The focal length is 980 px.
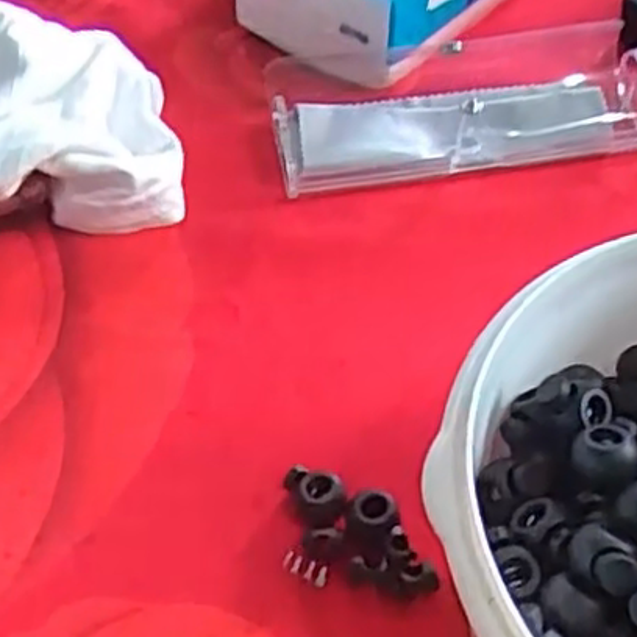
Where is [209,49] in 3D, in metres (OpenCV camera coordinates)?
(-0.051, -0.126, 0.449)

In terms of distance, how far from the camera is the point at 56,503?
303mm

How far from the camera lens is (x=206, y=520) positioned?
0.979ft

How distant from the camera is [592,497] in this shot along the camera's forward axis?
9.55 inches

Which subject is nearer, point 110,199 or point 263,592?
point 263,592

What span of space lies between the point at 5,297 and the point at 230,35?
171 millimetres

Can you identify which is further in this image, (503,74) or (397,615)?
(503,74)

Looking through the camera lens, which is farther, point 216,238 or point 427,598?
point 216,238

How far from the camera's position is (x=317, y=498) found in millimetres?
292

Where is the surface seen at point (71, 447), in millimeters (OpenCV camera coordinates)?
(-80, 41, 318)

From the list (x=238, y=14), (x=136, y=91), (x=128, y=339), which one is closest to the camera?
(x=128, y=339)

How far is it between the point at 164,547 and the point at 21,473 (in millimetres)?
55

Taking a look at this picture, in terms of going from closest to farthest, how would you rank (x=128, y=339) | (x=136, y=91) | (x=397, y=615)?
(x=397, y=615) < (x=128, y=339) < (x=136, y=91)

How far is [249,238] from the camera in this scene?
0.371 m

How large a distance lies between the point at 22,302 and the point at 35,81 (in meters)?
0.085

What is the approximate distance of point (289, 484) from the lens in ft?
0.982

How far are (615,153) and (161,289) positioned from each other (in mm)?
185

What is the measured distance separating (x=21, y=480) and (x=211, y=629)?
79 millimetres

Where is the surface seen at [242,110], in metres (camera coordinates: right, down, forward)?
(-0.033, -0.091, 0.421)

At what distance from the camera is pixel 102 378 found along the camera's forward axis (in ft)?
1.085

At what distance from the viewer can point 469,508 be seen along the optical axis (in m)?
0.215

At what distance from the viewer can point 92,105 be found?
1.206 feet

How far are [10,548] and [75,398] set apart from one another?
0.054 m
